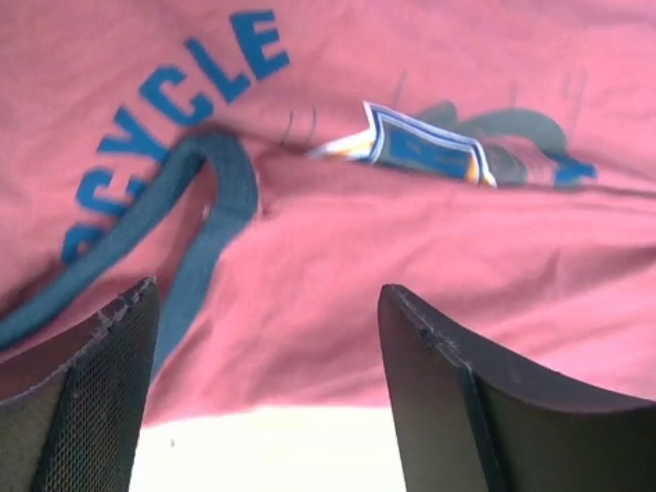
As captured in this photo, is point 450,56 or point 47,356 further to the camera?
point 450,56

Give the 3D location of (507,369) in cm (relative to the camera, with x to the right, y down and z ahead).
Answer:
(2.8, 1.9, 8.9)

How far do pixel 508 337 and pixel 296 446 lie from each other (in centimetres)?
13.6

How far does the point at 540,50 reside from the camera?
0.248 m

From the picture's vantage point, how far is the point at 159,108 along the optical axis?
0.195 m

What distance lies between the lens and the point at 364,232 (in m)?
0.244

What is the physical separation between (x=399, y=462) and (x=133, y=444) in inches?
10.34

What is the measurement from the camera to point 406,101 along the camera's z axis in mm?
236

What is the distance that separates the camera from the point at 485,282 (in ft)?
0.930

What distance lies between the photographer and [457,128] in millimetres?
248

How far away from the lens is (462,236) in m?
0.267

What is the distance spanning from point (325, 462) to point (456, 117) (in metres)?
0.211

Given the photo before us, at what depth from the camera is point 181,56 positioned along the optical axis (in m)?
0.192

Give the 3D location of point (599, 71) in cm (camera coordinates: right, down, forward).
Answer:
(12.9, -8.3, 26.4)

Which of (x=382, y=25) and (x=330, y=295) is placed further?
(x=330, y=295)

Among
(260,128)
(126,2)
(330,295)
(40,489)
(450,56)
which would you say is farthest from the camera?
(330,295)

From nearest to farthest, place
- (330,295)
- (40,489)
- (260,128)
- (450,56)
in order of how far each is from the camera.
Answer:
(40,489) < (260,128) < (450,56) < (330,295)

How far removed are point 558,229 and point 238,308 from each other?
174 mm

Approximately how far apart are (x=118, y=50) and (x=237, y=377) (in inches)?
5.71

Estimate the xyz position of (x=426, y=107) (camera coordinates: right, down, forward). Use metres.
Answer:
(0.043, -0.061, 0.240)

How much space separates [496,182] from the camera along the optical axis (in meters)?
0.255

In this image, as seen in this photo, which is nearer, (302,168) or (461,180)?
(302,168)

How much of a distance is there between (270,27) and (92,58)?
6.6 centimetres
